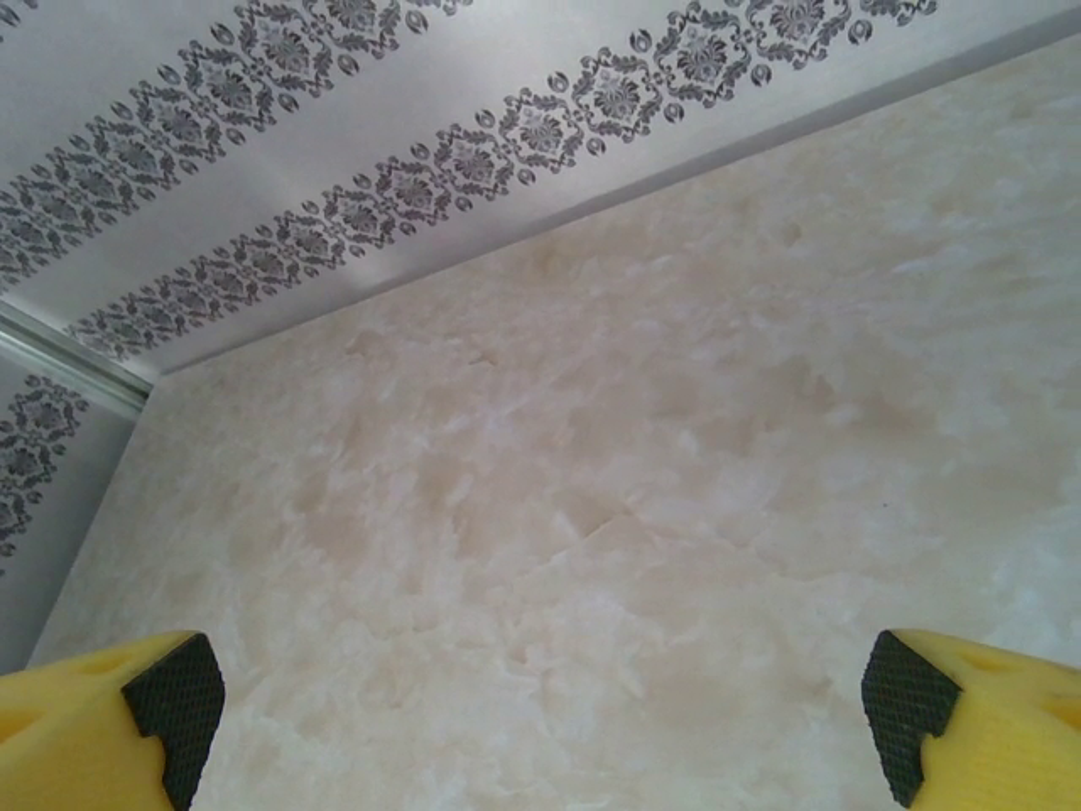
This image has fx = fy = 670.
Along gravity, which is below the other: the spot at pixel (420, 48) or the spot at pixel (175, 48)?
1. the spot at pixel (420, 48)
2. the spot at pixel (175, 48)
1.
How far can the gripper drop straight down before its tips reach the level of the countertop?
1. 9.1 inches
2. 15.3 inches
1.
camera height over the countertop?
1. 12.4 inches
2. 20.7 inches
1.
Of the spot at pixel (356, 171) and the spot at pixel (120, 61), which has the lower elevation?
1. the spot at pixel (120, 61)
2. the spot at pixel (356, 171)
2.
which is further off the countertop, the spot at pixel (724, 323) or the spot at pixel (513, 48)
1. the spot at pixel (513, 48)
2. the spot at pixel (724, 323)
1.
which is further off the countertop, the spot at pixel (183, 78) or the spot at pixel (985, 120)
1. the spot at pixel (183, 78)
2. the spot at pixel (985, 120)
1.
